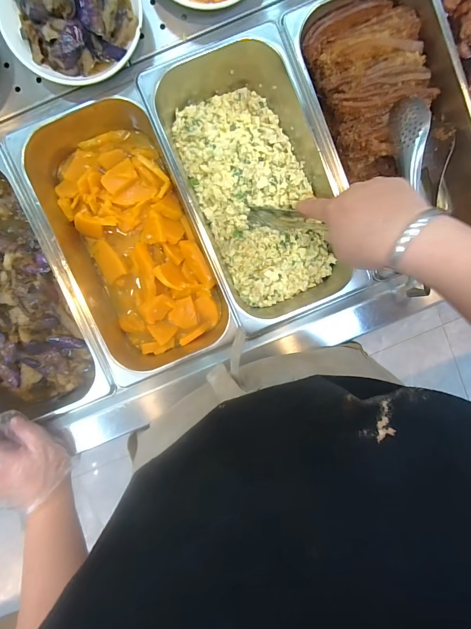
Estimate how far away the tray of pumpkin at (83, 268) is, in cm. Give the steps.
Edges: (64, 114), (174, 364)
Actual span ~ 34.4 cm
Span in pixels = sqrt((174 - 64)**2 + (364 - 114)**2) = 273 px
Focal length ~ 330 px
Distance = focal length * actual span / span in pixels = 330 * 34.4 / 273 = 41.6 cm
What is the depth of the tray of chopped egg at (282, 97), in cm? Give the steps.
Edges: (204, 51), (314, 308)
Actual span ~ 35.3 cm
Span in pixels = sqrt((314 - 204)**2 + (308 - 51)**2) = 280 px
Distance = focal length * actual span / span in pixels = 330 * 35.3 / 280 = 41.6 cm
